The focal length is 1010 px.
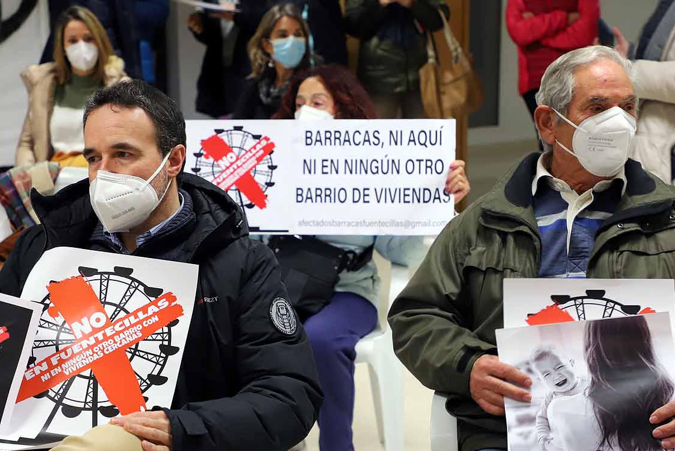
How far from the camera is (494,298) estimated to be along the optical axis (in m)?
2.15

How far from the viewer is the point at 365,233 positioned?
3.11 m

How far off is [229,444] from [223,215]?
0.53 m

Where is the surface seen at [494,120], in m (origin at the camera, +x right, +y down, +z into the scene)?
(1.44, -0.96, 9.32)

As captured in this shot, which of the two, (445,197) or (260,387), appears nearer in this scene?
(260,387)

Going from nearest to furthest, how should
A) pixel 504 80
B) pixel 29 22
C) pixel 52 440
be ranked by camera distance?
1. pixel 52 440
2. pixel 29 22
3. pixel 504 80

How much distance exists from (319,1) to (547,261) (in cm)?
320

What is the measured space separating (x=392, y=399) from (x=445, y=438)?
37.5 inches

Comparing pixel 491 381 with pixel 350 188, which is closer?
pixel 491 381

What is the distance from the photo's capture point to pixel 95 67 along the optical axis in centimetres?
428

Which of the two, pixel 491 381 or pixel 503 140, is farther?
pixel 503 140

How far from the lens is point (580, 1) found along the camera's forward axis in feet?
18.4

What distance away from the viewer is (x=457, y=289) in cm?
220

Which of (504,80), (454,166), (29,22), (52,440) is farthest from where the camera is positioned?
(504,80)

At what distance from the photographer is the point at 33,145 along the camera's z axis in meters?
4.31

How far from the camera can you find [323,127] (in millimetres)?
3150

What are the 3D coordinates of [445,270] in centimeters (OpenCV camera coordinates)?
(24, 10, 223)

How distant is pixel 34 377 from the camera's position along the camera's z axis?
1.93 m

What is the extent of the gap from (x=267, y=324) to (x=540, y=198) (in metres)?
0.69

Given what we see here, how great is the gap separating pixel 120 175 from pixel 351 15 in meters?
3.43

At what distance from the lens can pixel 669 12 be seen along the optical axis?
3890 millimetres

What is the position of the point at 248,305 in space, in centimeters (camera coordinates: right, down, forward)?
(-18, 16, 202)

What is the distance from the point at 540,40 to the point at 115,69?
2.51m
